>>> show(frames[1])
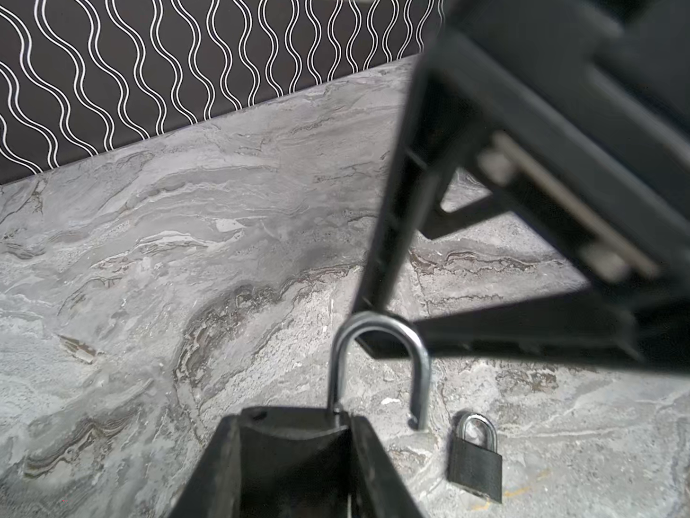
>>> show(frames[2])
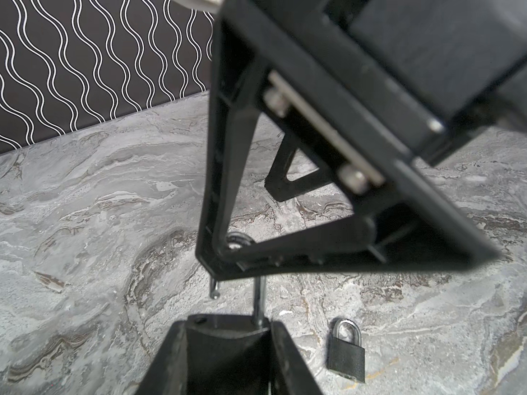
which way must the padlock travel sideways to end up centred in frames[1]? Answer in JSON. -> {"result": "left"}
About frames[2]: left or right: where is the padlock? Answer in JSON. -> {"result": "right"}
